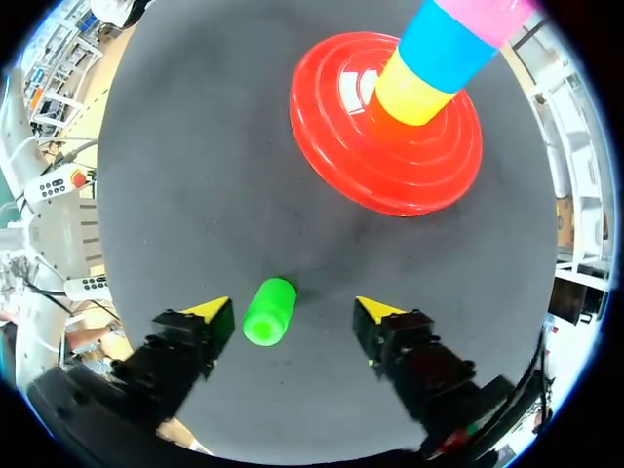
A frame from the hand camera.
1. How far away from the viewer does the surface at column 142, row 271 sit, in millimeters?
About 160 millimeters
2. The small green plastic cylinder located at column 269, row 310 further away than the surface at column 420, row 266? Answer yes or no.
No
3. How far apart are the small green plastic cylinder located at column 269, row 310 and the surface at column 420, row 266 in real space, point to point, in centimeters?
About 12.1 centimeters
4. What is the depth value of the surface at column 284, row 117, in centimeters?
About 14.4 centimeters
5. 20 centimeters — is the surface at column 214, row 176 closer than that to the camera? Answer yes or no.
Yes
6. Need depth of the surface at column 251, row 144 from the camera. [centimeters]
About 14.7 centimeters
